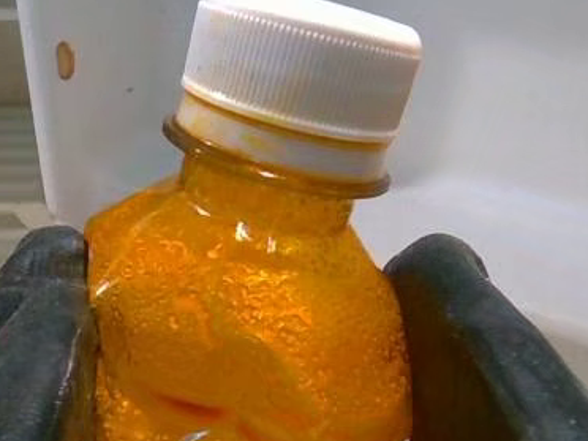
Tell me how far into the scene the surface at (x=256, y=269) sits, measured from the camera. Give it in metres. ~0.080 m
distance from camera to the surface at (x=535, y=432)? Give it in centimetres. ~6.2 cm
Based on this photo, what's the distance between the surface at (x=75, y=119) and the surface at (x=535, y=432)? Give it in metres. ~0.234 m
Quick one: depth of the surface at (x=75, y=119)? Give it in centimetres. ~25.7 cm
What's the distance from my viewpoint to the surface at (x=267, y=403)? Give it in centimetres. ~7.7 cm
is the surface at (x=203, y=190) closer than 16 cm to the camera Yes
